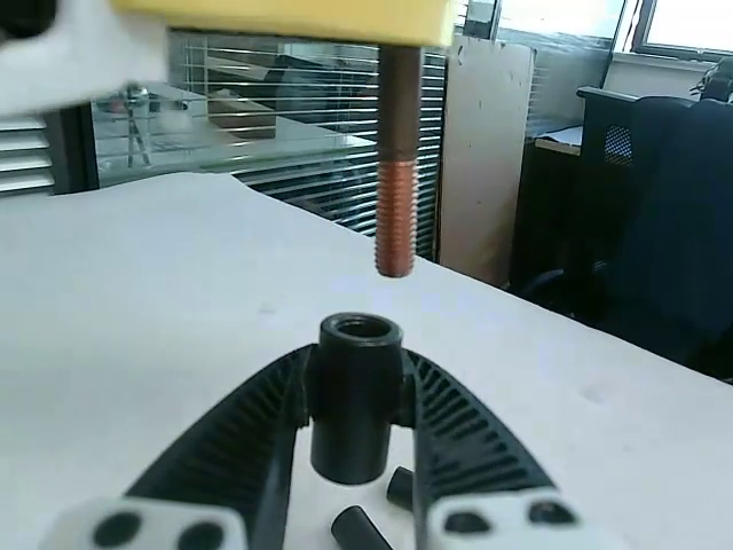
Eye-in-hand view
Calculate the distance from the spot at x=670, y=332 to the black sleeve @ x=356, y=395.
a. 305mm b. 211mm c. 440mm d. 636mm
d

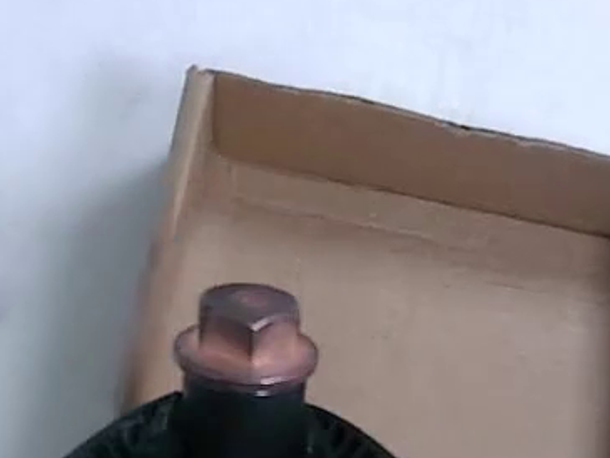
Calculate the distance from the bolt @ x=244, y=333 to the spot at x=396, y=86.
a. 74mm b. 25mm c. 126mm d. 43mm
c

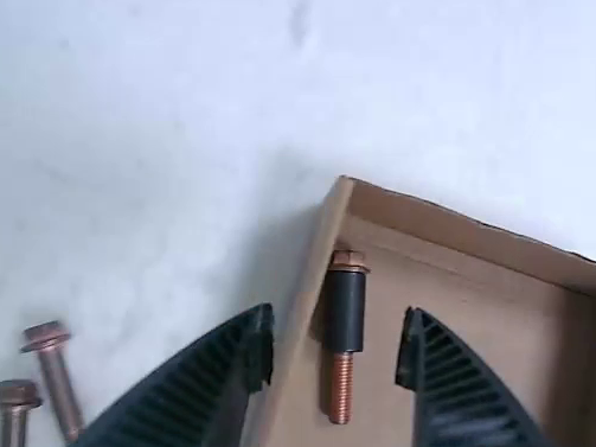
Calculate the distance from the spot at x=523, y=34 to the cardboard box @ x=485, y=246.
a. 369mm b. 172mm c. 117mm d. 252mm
c

